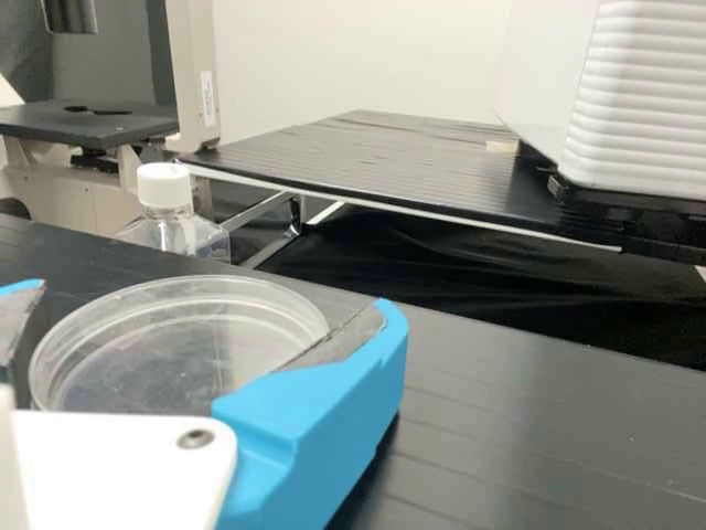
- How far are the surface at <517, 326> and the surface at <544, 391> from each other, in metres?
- Close to 0.441 metres.
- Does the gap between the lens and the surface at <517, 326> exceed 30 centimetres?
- Yep
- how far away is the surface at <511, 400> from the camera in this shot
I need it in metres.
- The depth is 0.183 metres.
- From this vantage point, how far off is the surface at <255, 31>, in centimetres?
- I'd say 112.3 centimetres.
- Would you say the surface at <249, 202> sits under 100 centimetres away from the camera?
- Yep
